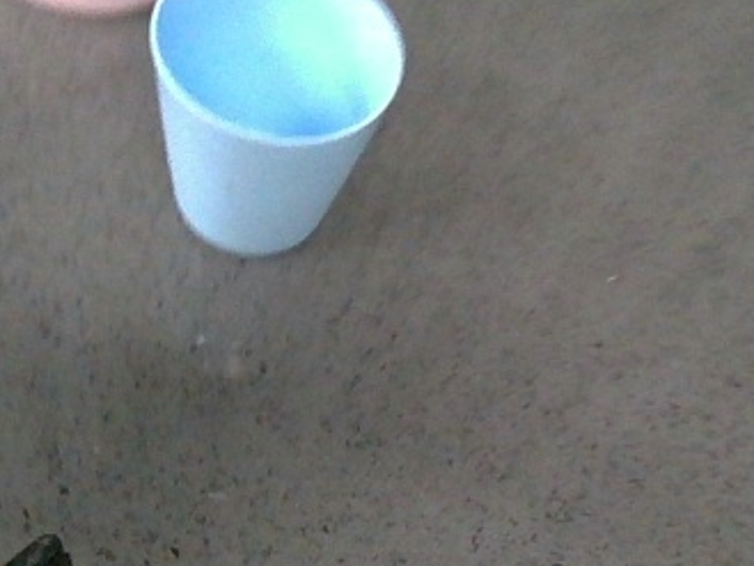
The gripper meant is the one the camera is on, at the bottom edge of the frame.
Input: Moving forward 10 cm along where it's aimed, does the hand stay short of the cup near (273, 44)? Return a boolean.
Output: true
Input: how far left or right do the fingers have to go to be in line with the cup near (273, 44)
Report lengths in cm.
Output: 4.2 cm to the left
